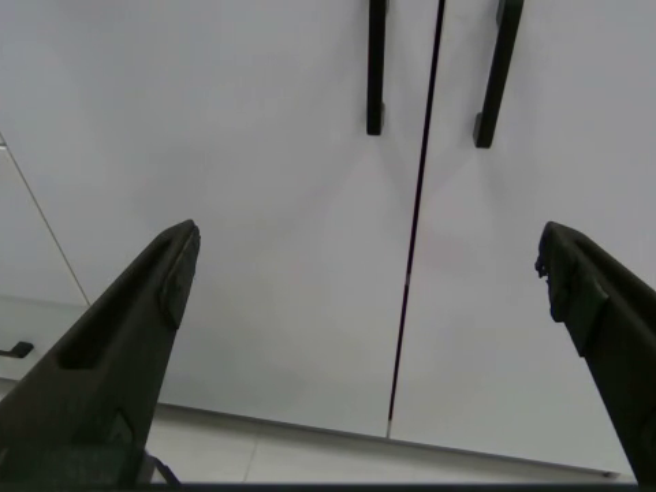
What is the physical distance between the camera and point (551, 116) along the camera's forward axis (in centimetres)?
31.3

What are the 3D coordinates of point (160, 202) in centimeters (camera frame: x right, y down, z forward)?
(-16.2, -4.1, 43.3)

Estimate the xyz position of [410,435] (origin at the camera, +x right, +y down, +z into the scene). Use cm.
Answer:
(12.1, 27.7, 64.2)

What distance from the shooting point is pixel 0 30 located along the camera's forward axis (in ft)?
1.142

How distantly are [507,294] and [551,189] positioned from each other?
0.123m

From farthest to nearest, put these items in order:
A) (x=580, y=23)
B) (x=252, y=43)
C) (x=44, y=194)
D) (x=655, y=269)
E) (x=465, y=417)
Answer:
1. (x=465, y=417)
2. (x=44, y=194)
3. (x=655, y=269)
4. (x=252, y=43)
5. (x=580, y=23)

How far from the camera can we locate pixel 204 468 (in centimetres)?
69.3

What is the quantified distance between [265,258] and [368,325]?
14.0 centimetres

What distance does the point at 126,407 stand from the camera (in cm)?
8.1

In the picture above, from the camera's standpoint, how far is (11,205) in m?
0.476

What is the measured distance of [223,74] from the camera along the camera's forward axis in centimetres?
33.7

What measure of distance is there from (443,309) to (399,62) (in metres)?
0.257

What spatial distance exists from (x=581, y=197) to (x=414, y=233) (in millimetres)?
139

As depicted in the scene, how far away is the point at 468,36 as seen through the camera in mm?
289

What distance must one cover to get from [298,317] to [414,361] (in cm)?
14.9

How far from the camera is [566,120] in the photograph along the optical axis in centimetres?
31.3

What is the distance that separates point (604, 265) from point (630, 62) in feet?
0.848

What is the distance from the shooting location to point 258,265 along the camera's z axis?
46.5 centimetres

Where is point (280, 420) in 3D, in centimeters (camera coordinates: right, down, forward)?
(-7.2, 26.8, 68.0)

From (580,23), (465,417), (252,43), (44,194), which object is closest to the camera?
(580,23)

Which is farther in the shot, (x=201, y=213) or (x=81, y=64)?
(x=201, y=213)

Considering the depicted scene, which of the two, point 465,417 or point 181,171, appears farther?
point 465,417

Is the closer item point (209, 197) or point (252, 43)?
point (252, 43)
